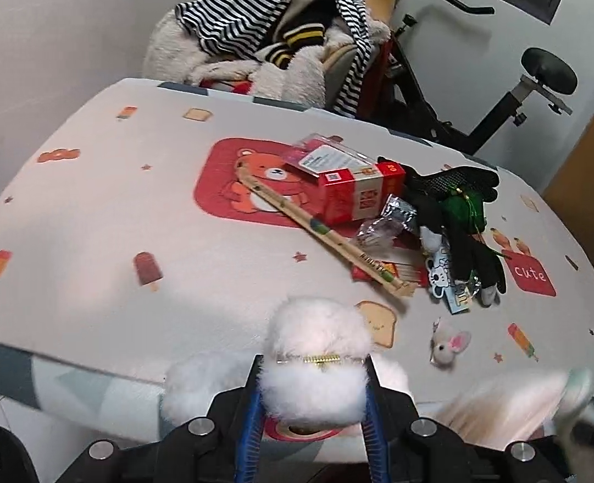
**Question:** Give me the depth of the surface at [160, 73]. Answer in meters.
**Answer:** 0.818 m

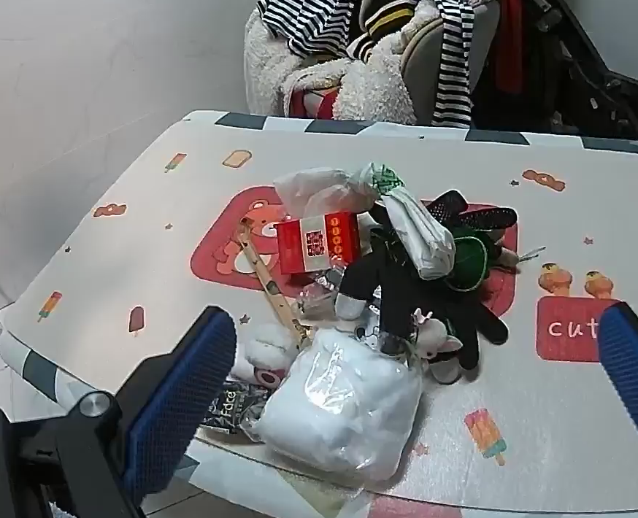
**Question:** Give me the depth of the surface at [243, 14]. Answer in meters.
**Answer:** 1.118 m

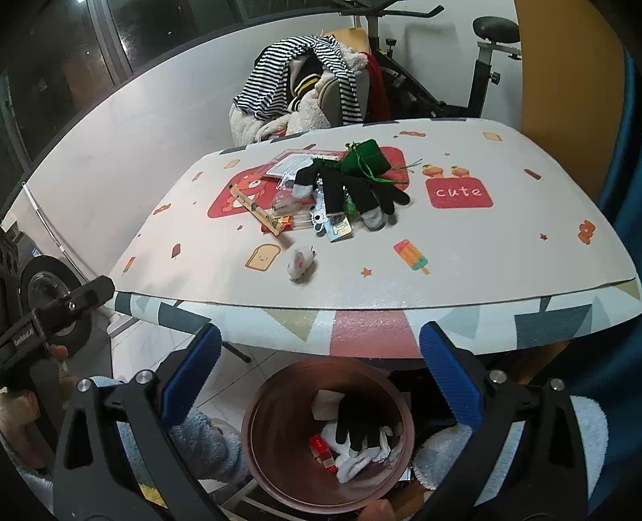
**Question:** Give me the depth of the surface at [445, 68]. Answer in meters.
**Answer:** 0.876 m

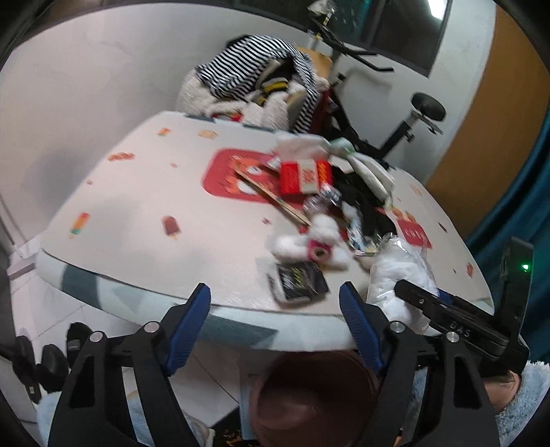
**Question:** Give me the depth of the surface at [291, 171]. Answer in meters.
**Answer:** 0.347 m

